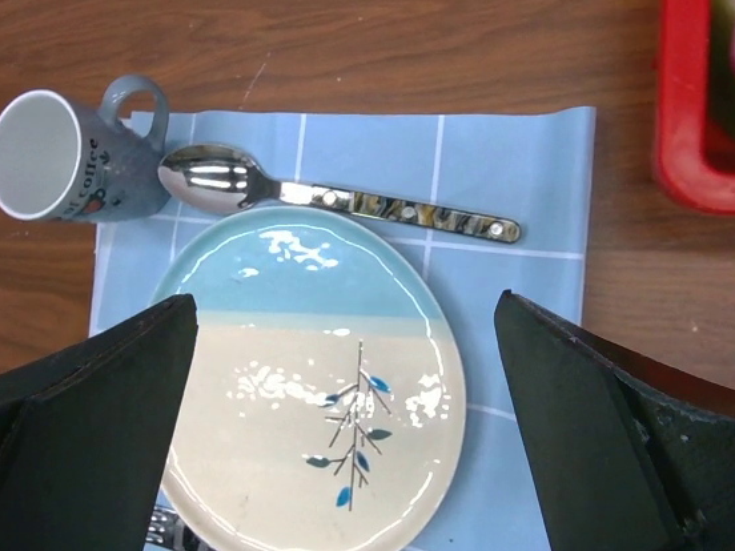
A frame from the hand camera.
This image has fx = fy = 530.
Determine the left-right offset of the mug located at [59, 175] from the fingertips. (Unit: cm) Format: JSON Positive means right. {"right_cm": -16.2}
If we only count the gripper's forward direction, how far is the mug located at [59, 175] from the fingertips? (Unit: cm) Format: JSON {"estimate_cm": 13.5}
